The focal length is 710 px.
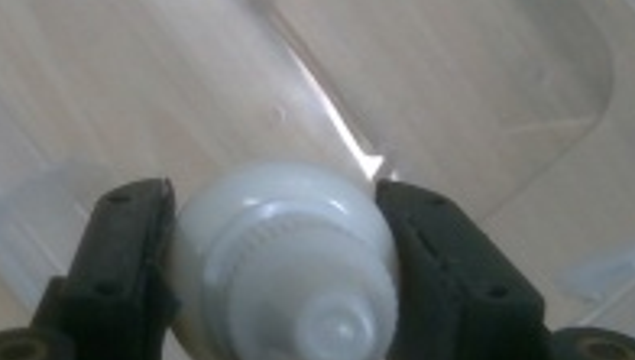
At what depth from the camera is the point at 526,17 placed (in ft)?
0.845

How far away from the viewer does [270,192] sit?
8.9 centimetres

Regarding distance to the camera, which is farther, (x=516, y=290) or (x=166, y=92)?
(x=166, y=92)

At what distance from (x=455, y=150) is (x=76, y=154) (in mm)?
129

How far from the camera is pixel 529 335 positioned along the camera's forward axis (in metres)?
0.077

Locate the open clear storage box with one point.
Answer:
[422, 8]

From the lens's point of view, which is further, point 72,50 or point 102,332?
point 72,50

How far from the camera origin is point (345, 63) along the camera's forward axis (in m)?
0.245

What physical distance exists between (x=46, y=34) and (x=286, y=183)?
16.7cm

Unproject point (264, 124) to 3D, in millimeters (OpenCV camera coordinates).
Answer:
(-19, -19, 240)

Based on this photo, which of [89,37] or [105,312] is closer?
[105,312]

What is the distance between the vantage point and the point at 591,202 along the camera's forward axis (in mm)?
264

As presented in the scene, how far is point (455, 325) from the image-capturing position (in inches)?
3.06

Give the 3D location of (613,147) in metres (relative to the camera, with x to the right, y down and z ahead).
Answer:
(0.101, -0.011, 0.265)

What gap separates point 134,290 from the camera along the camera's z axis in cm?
7.4

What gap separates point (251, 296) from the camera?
0.253ft

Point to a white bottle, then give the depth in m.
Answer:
(283,274), 0.077 m

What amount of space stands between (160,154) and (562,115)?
14.0 cm

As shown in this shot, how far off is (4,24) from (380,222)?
0.179 m
